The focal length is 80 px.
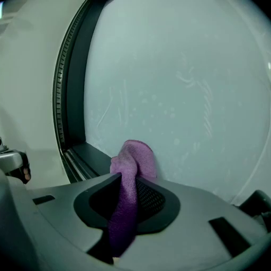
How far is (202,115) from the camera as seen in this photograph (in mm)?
76

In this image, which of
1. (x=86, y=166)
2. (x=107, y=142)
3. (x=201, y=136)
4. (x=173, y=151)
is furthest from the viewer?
(x=107, y=142)

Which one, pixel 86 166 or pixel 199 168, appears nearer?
pixel 199 168

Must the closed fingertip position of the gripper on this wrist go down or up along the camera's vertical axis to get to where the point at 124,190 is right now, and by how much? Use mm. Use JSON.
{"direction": "down", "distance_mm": 19}

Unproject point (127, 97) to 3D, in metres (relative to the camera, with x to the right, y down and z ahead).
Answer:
(-0.014, -0.065, 0.127)

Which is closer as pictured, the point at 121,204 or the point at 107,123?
the point at 121,204

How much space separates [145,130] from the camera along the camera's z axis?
122mm

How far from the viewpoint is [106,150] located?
0.194 metres

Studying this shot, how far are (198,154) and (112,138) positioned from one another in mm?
156

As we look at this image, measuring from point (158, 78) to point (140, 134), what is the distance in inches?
3.44

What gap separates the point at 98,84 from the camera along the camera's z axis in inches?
6.47

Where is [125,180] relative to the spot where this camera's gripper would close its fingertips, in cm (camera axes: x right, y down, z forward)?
(-0.2, 0.7, -1.1)

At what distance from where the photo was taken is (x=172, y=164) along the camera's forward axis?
0.353 feet

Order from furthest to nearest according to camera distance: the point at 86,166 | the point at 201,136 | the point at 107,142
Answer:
the point at 107,142 > the point at 86,166 > the point at 201,136

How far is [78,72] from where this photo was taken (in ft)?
0.586

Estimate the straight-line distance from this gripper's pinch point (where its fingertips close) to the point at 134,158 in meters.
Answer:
0.023

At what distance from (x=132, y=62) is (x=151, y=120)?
105 millimetres

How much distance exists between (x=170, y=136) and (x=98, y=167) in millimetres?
145

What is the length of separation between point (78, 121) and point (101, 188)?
9.40 inches

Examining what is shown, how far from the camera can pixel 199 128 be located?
0.081m

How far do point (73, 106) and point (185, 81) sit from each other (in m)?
0.278

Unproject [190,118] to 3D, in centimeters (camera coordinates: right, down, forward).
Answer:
(6.6, -2.0, 8.4)

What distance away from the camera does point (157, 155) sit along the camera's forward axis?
11.9cm

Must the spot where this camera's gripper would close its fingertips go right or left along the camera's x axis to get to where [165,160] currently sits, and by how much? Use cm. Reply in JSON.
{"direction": "right", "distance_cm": 5.6}

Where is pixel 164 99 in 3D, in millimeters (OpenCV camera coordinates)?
(39, -47, 96)

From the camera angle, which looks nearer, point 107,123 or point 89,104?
point 107,123

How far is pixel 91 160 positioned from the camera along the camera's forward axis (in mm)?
164
